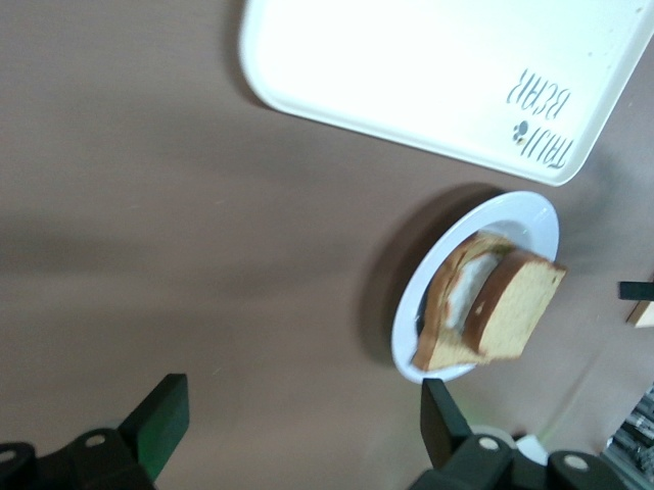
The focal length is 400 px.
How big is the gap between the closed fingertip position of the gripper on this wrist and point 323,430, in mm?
294

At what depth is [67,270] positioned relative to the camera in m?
0.228

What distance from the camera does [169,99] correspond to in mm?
214

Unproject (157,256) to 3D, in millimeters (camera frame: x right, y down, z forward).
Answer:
(-109, 5, 251)

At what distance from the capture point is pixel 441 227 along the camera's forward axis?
37.2cm

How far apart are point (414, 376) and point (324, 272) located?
0.516 feet

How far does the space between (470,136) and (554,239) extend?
166mm

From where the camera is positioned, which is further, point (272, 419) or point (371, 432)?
point (371, 432)

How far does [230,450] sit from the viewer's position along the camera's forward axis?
36.8 cm

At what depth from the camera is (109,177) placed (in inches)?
8.54

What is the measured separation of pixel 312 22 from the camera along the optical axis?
22.8 centimetres

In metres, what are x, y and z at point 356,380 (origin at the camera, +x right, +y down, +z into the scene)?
(0.027, 0.137, 0.415)

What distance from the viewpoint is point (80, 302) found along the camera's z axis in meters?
0.239

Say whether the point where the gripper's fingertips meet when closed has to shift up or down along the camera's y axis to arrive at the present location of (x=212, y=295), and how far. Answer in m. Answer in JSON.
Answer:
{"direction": "up", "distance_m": 0.029}

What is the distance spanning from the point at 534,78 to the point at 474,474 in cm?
34.8

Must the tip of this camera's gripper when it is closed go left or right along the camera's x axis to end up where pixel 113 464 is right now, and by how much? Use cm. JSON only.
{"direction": "left", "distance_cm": 4.1}

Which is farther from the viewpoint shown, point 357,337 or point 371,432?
point 371,432

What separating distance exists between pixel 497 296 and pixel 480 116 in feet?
0.497

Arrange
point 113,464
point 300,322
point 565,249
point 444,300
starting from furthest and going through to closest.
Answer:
point 565,249 → point 444,300 → point 300,322 → point 113,464

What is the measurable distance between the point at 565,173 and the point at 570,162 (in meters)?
0.013

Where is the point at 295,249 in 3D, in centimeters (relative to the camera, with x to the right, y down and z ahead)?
(-2.6, 0.0, 30.1)

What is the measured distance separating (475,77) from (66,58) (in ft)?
0.886

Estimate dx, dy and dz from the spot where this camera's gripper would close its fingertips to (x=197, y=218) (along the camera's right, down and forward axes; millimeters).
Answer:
(-74, -82, 88)

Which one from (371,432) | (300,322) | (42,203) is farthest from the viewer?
(371,432)

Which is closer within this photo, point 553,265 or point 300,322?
point 300,322

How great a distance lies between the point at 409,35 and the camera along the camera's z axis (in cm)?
26.2

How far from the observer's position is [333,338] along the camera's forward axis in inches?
14.45
